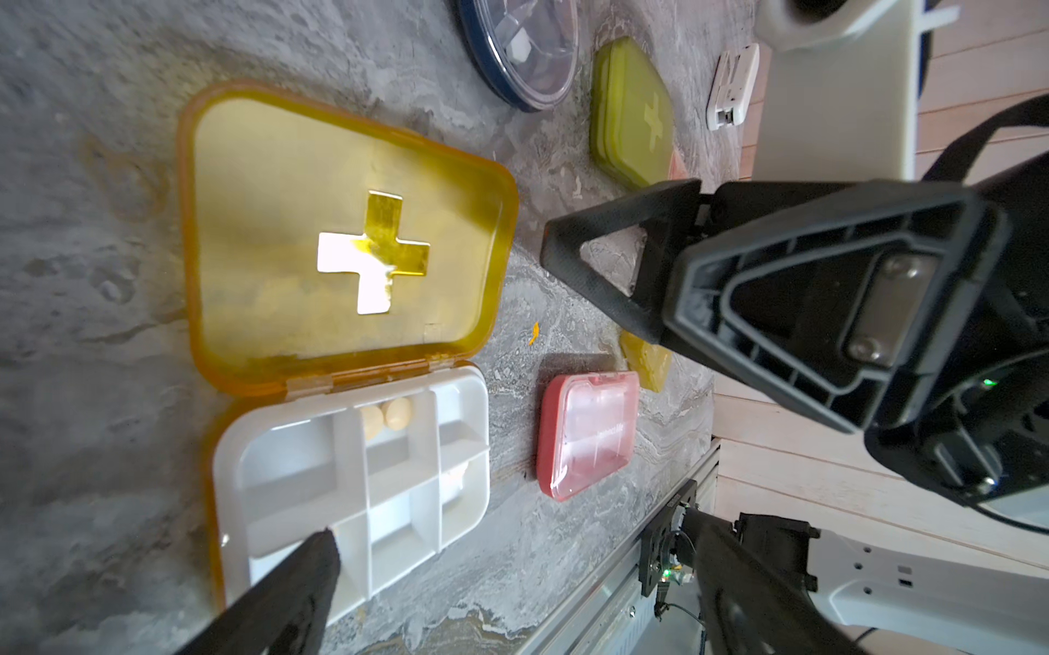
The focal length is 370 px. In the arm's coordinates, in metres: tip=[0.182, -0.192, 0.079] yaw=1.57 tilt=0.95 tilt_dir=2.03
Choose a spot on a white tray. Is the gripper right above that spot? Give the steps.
White tray: at (352, 471)
Going straight down, the gripper lands at: (399, 481)
Offset right in the picture ≈ -0.015 m
Offset up in the picture ≈ 0.008 m
Picture right, in the arm's axes = (cos(yaw), sin(yaw)) = (cos(1.57), sin(1.57)) = (0.001, 1.000)
Picture up, in the arm's axes = (-sin(yaw), cos(yaw)) = (-1.000, 0.001)
Move = offset right · picture right + offset up · picture up = -0.015 · (0.001, 1.000) + 0.008 · (-1.000, 0.001) = (-0.008, -0.015) m
Target = tip + move = (0.182, -0.192) + (-0.008, -0.015) = (0.174, -0.207) m
Distance to move = √((-0.008)² + (-0.015)²) = 0.017 m
Lined up (within 0.02 m)? 0.017 < 0.02, so yes
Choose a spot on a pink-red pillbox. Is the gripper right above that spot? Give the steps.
Pink-red pillbox: at (588, 431)
Going straight down, the gripper lands at: (399, 481)
Offset right in the picture ≈ 0.120 m
Offset up in the picture ≈ -0.015 m (as if seen from straight overhead; perspective puts the point's pixel above the landing spot)
Picture right, in the arm's axes = (cos(yaw), sin(yaw)) = (cos(1.57), sin(1.57)) = (0.001, 1.000)
Picture up, in the arm's axes = (-sin(yaw), cos(yaw)) = (-1.000, 0.001)
Move = offset right · picture right + offset up · picture up = 0.120 · (0.001, 1.000) + (-0.015) · (-1.000, 0.001) = (0.015, 0.120) m
Target = tip + move = (0.182, -0.192) + (0.015, 0.120) = (0.197, -0.072) m
Distance to move = √(0.015² + 0.120²) = 0.121 m
Lined up (within 0.02 m)? 0.121 ≥ 0.02, so no
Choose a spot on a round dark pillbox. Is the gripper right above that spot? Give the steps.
Round dark pillbox: at (523, 46)
Going straight down, the gripper lands at: (399, 481)
Offset right in the picture ≈ 0.061 m
Offset up in the picture ≈ 0.158 m
Picture right, in the arm's axes = (cos(yaw), sin(yaw)) = (cos(1.57), sin(1.57)) = (0.001, 1.000)
Picture up, in the arm's axes = (-sin(yaw), cos(yaw)) = (-1.000, 0.001)
Move = offset right · picture right + offset up · picture up = 0.061 · (0.001, 1.000) + 0.158 · (-1.000, 0.001) = (-0.158, 0.061) m
Target = tip + move = (0.182, -0.192) + (-0.158, 0.061) = (0.024, -0.131) m
Distance to move = √((-0.158)² + 0.061²) = 0.169 m
Lined up (within 0.02 m)? 0.169 ≥ 0.02, so no
